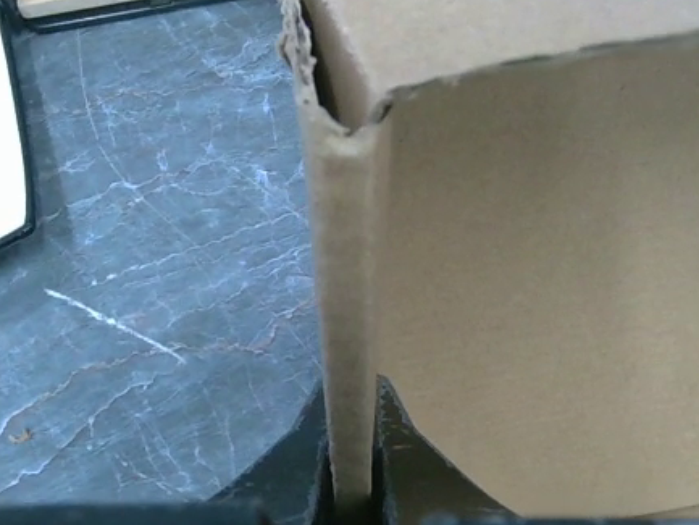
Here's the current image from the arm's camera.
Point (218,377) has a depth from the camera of 235 millimetres.
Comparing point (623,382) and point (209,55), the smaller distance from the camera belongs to point (623,382).
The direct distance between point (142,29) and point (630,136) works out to 265 millimetres.
